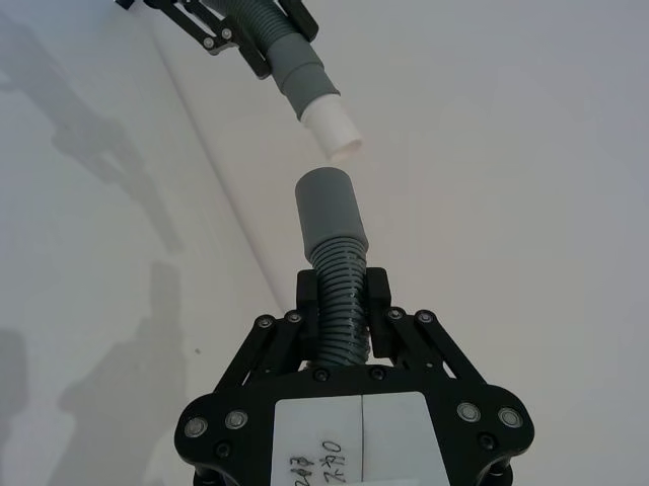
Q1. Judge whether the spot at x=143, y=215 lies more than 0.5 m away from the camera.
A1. no

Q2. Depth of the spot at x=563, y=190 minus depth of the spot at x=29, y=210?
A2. My estimate is 0.101 m.

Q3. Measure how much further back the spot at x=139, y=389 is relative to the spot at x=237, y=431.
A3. Around 0.151 m, I think.

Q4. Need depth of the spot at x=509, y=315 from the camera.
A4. About 0.384 m.

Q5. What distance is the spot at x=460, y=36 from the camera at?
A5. The camera is 0.429 m from the spot at x=460, y=36.

